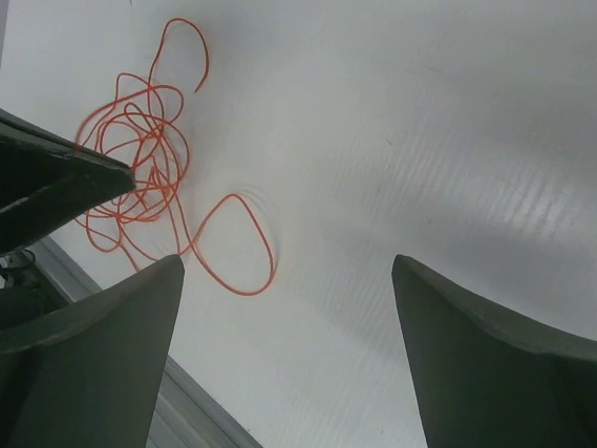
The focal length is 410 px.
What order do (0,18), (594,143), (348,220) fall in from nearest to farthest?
1. (594,143)
2. (348,220)
3. (0,18)

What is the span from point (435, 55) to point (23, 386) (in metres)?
0.227

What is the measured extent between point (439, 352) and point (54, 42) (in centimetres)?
52.3

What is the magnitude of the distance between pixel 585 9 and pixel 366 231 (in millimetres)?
145

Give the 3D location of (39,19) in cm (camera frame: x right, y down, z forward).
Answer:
(-30.8, -24.3, 47.4)

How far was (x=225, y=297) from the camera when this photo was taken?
12.14 inches

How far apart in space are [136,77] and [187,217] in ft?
0.468

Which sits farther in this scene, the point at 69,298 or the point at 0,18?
the point at 0,18

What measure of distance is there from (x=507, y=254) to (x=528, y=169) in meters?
0.041

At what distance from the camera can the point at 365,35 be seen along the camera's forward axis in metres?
0.242

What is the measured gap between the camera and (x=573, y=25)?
0.185 metres

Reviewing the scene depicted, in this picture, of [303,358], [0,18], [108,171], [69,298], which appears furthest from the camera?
[0,18]

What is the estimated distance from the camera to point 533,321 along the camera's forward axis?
90mm

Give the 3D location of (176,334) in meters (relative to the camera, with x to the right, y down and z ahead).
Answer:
(-0.102, 0.092, 0.342)

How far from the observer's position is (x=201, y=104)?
320 millimetres

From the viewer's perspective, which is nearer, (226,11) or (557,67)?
(557,67)

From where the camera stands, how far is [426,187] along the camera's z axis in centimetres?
22.2

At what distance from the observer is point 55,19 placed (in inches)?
17.79

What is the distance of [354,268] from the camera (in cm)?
24.7

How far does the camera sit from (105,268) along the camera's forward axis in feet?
1.312

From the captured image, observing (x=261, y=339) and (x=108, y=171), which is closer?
(x=108, y=171)

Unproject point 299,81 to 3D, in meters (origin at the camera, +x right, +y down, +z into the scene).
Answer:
(0.001, -0.094, 0.268)

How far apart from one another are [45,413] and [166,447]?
1.065ft
